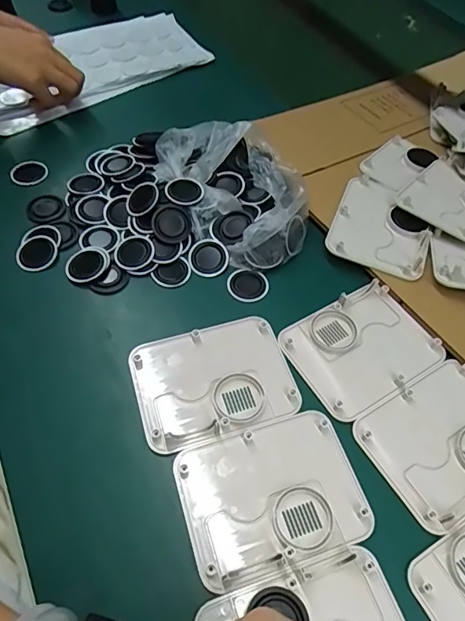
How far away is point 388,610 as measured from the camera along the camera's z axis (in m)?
0.290

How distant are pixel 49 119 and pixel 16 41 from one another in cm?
9.2

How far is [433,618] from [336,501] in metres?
0.087

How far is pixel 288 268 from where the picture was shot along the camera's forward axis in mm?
451

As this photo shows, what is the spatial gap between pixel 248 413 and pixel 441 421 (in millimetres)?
155

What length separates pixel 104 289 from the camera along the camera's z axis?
0.429 metres

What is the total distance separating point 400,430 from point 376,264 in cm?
16.3

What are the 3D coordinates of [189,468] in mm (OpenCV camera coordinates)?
(-32, 117, 336)

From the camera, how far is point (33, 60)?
19.91 inches

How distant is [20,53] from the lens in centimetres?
50.0

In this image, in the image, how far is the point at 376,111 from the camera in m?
0.606

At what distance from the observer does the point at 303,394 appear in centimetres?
37.0

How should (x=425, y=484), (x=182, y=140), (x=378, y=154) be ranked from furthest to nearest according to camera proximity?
1. (x=378, y=154)
2. (x=182, y=140)
3. (x=425, y=484)

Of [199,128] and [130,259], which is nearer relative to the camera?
[130,259]

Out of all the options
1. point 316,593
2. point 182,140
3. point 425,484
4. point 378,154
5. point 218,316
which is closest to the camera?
point 316,593

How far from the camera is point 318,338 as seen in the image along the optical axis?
40.6cm

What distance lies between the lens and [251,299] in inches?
16.86

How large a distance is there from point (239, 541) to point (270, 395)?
108mm

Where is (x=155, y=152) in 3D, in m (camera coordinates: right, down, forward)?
(-0.085, -0.175, 0.508)

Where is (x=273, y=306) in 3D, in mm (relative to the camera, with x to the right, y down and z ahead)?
(38, -4, 422)

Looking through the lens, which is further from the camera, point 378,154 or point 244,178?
point 378,154

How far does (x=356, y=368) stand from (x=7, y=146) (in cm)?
48.3
